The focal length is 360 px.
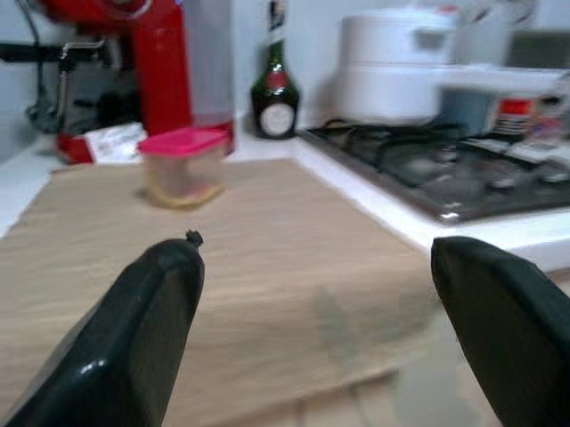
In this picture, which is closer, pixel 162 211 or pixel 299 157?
pixel 162 211

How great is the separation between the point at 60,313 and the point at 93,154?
337mm

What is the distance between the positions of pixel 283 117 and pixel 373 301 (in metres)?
0.474

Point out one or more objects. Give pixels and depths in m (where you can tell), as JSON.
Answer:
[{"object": "big white pot", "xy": [406, 76], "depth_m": 0.571}, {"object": "pink lid", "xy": [183, 141], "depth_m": 0.376}, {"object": "small white packet", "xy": [110, 140], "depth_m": 0.506}, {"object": "tan mat", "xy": [214, 294]}, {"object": "red coffee machine", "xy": [142, 62], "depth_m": 0.482}, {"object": "dark bottle", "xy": [273, 84], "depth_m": 0.655}]

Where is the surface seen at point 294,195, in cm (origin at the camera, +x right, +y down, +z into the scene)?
(0.8, -2.2, 42.5)

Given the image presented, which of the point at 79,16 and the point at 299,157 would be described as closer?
the point at 79,16

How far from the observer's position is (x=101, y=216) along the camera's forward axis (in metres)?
0.358

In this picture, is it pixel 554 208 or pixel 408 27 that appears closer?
pixel 554 208

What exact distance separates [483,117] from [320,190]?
0.486 m

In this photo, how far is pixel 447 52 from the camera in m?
0.575

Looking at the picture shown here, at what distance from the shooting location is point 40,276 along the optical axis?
0.263m

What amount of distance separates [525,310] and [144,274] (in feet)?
0.232

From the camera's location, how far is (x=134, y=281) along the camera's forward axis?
0.069m

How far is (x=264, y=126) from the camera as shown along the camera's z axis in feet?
2.246

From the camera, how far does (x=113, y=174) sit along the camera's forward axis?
47.1 cm

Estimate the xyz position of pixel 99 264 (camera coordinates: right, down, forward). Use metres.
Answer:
(-0.145, 0.039, 0.277)

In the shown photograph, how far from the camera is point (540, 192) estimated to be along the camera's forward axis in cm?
39.7

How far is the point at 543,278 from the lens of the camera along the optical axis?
0.069 metres
